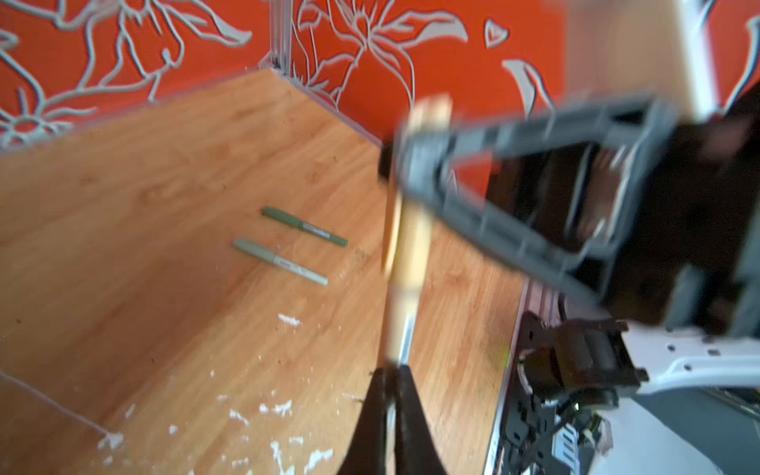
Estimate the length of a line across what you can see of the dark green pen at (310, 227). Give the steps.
True size ≈ 13.9 cm
Opposite edges: (262, 208), (347, 242)
Apparent size = √((347 - 262)² + (242 - 208)²) = 92 px
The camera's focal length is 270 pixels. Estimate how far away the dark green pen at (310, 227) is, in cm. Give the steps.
Depth = focal length × true size / apparent size = 270 × 13.9 / 92 = 40.8 cm
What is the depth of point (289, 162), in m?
0.488
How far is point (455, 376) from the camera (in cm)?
37.2
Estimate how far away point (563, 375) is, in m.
0.313
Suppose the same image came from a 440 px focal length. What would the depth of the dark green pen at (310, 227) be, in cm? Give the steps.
Depth = focal length × true size / apparent size = 440 × 13.9 / 92 = 66.5 cm
